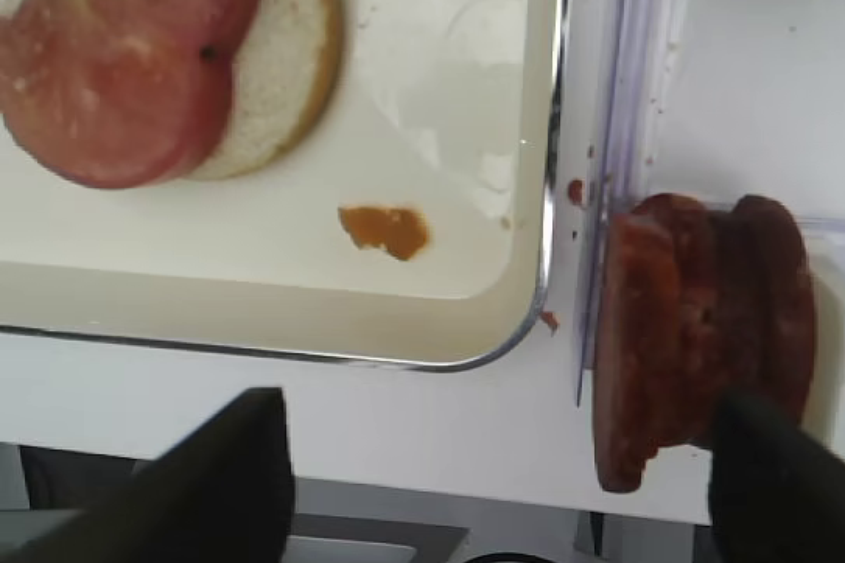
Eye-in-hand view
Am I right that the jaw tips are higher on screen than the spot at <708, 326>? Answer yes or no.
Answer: no
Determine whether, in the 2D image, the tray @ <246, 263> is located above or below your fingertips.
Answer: above
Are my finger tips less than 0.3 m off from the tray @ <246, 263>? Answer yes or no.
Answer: yes
